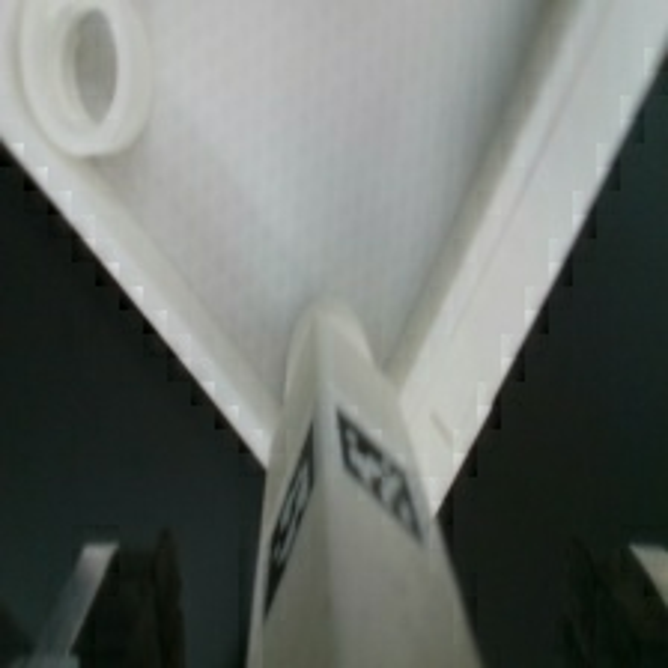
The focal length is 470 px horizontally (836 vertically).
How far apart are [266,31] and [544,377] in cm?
13.8

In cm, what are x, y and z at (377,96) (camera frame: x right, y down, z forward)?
(1.5, -5.0, 17.9)

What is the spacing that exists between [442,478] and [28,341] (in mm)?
161

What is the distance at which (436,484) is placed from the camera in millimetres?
174

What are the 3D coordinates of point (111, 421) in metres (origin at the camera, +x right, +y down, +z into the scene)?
(-0.091, 0.021, 0.189)

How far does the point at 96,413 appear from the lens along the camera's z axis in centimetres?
18.9

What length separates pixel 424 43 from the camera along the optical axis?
17.8 centimetres

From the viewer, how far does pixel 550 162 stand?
0.163m

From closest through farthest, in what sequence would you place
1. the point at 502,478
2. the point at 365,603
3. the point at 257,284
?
1. the point at 365,603
2. the point at 257,284
3. the point at 502,478

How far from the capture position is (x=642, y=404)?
8.12 inches

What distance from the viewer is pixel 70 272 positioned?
18.1 centimetres

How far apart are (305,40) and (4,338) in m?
0.133

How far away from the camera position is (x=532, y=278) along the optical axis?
0.548 feet

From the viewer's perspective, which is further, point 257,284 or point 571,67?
point 257,284

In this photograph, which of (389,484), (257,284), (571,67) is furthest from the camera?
(257,284)

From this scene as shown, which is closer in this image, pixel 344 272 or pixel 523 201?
pixel 523 201

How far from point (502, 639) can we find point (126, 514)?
0.167 m

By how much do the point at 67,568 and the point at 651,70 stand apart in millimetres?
246

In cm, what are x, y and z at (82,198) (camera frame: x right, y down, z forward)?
(-8.2, -2.3, 15.1)

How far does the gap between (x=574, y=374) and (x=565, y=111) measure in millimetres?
70

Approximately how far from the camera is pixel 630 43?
0.159 metres

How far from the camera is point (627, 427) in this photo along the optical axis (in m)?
0.207

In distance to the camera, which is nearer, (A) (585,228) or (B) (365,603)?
(B) (365,603)
